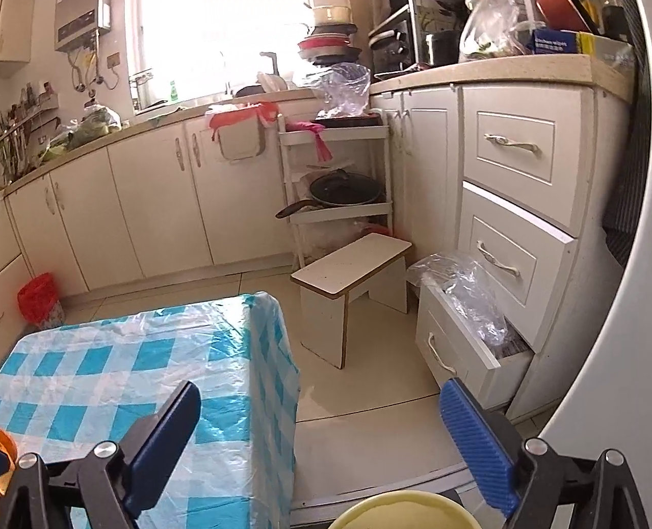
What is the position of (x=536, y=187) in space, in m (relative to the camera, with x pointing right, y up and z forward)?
(0.334, 0.133, 0.410)

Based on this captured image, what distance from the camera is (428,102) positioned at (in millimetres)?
706

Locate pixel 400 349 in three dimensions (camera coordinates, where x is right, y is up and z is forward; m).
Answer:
(0.229, -0.256, 0.919)

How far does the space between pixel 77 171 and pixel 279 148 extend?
3.070 feet

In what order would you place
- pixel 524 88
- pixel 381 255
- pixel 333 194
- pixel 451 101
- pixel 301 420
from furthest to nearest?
pixel 333 194 > pixel 381 255 > pixel 301 420 > pixel 451 101 > pixel 524 88

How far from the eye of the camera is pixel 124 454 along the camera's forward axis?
0.195 ft

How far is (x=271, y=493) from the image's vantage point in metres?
0.281

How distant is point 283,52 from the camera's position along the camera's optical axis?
1.405 meters

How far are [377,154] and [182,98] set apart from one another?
3.873 feet

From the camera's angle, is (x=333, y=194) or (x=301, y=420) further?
(x=333, y=194)

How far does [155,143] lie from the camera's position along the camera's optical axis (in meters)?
1.086

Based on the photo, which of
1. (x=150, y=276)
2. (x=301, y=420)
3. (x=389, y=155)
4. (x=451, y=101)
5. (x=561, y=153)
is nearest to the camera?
(x=561, y=153)

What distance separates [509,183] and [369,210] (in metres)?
0.651

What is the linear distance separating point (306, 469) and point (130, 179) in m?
1.273

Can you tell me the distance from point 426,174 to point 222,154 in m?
0.725

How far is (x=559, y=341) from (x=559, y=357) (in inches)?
2.18

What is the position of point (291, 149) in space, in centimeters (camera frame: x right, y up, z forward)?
(-12.5, 42.6, 109.9)

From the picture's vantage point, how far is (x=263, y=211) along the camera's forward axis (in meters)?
1.297

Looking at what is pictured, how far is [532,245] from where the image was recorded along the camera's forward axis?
44.3cm

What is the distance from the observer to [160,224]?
1.246 metres

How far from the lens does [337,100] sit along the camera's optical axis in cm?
94.8

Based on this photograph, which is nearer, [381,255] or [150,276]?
[381,255]

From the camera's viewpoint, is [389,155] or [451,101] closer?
[451,101]
